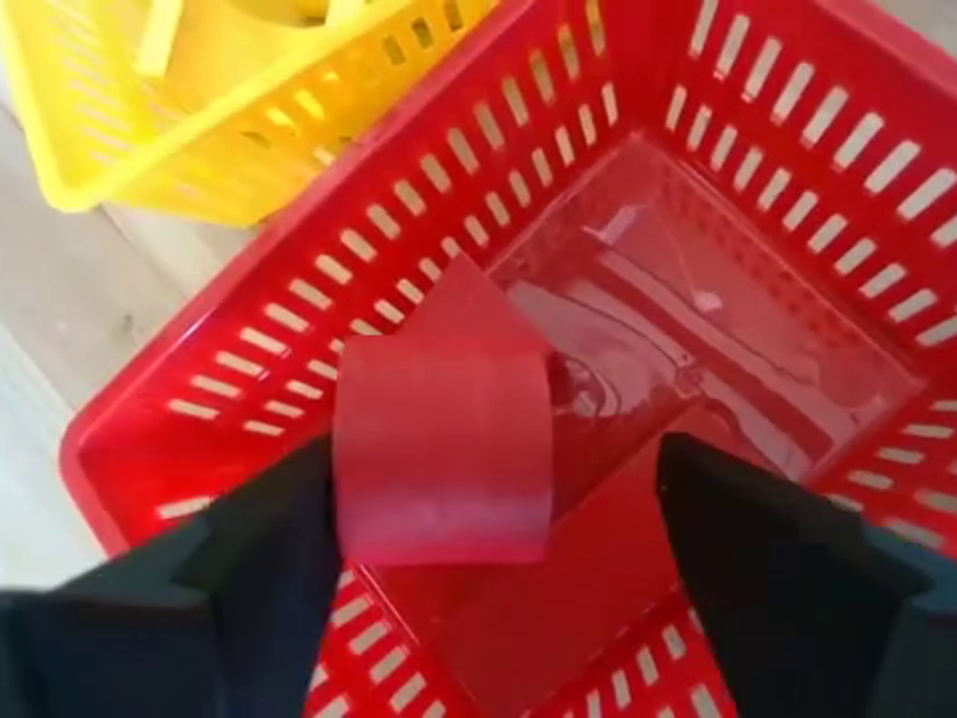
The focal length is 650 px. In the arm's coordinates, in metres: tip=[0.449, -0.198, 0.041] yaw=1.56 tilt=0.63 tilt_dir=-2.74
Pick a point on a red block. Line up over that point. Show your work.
Red block: at (439, 449)
Spot straight below the gripper: (508, 463)
Offset right in the image ≈ -0.007 m
Offset up in the image ≈ 0.002 m
Image right, in the arm's axes = (cos(yaw), sin(yaw)) = (cos(1.56), sin(1.56)) = (0.011, 1.000)
Image up, in the arm's axes = (-sin(yaw), cos(yaw)) = (-1.000, 0.011)
Move = offset right × image right + offset up × image up = -0.007 × (0.011, 1.000) + 0.002 × (-1.000, 0.011) = (-0.002, -0.007) m
Target = tip + move = (0.449, -0.198) + (-0.002, -0.007) = (0.447, -0.205) m
Length of the move = √((-0.002)² + (-0.007)²) = 0.007 m
Lined up before the move (within 0.02 m)? 0.007 < 0.02, so yes
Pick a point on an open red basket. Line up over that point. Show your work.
Open red basket: at (928, 300)
Spot straight below the gripper: (508, 463)
Offset right in the image ≈ 0.081 m
Offset up in the image ≈ 0.034 m
Image right, in the arm's axes = (cos(yaw), sin(yaw)) = (cos(1.56), sin(1.56)) = (0.011, 1.000)
Image up, in the arm's axes = (-sin(yaw), cos(yaw)) = (-1.000, 0.011)
Move = offset right × image right + offset up × image up = 0.081 × (0.011, 1.000) + 0.034 × (-1.000, 0.011) = (-0.033, 0.081) m
Target = tip + move = (0.449, -0.198) + (-0.033, 0.081) = (0.416, -0.117) m
Length of the move = √((-0.033)² + 0.081²) = 0.087 m
Lined up before the move (within 0.02 m)? 0.087 ≥ 0.02, so no
